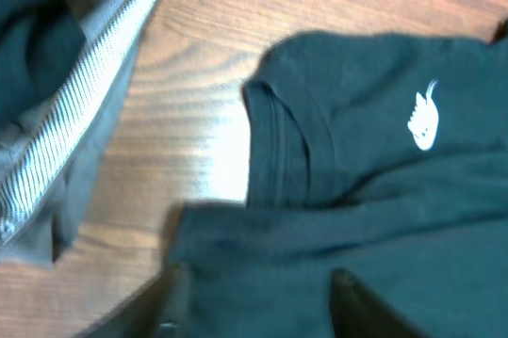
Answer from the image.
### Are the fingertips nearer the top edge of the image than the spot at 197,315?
yes

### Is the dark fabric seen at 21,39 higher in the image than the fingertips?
yes

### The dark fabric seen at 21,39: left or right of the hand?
left

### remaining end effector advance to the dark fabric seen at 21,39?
0.033 meters

